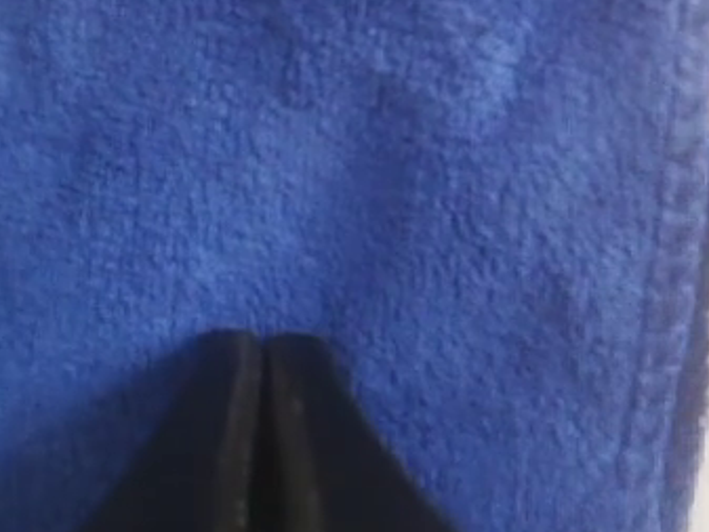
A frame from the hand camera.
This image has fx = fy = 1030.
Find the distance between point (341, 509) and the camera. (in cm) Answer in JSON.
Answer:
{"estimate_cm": 8.4}
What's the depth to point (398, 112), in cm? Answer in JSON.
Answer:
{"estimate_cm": 11.3}
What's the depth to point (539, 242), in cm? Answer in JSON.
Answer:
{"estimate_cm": 11.5}
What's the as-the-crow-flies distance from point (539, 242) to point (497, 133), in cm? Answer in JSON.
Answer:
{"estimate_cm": 1.3}
